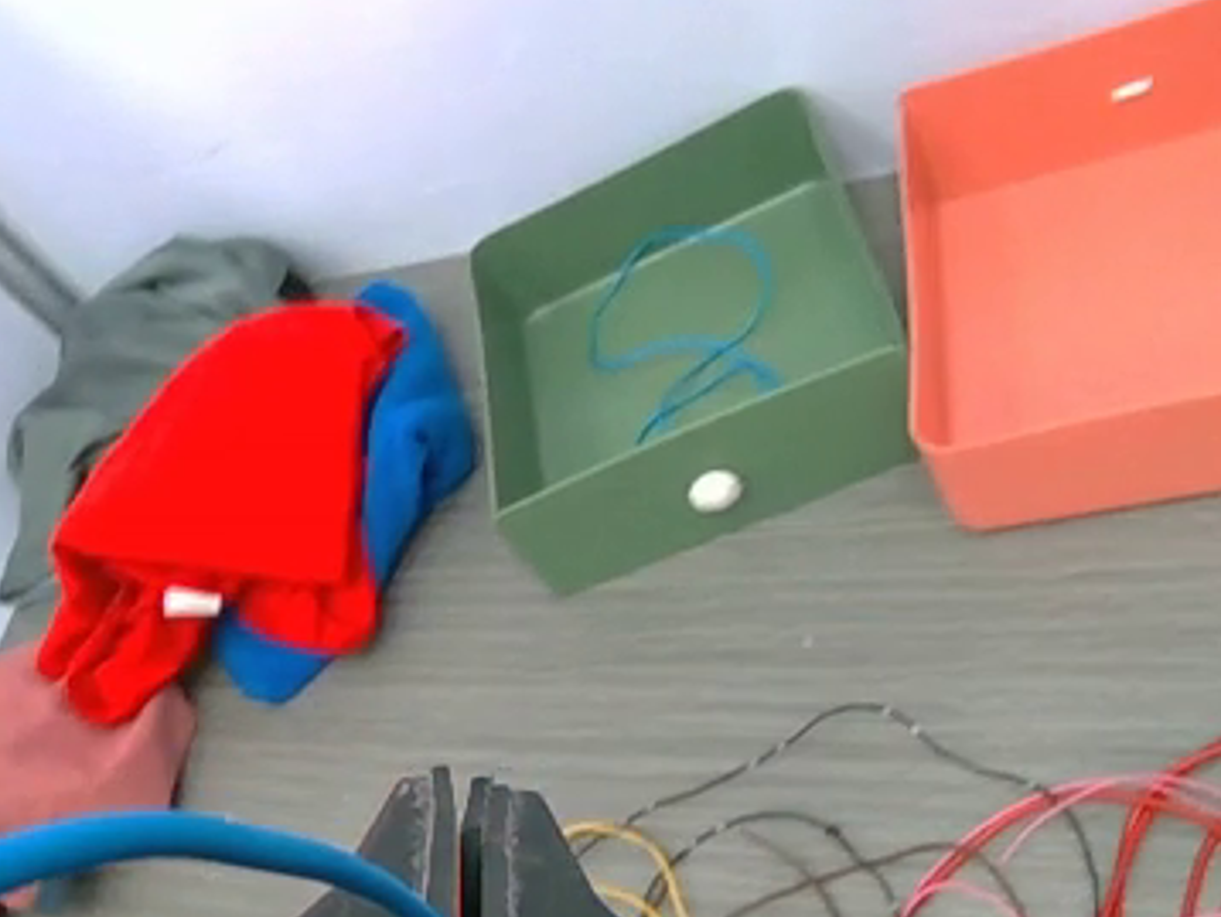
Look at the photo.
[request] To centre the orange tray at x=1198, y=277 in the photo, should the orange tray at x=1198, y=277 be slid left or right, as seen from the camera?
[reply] Left
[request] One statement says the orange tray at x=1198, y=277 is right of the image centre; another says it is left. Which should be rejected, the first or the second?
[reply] The second
